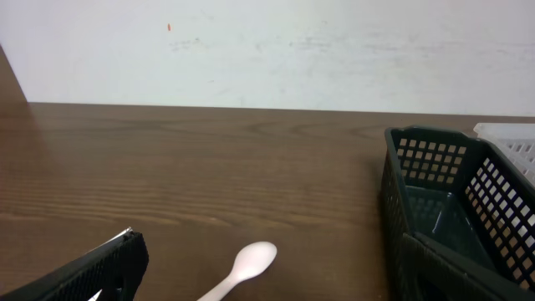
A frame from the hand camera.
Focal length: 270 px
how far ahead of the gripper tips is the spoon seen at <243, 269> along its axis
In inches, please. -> 4.5 inches
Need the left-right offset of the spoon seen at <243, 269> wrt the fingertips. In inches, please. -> left: 1.0 inches
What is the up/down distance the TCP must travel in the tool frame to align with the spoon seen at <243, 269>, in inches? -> down: 5.8 inches
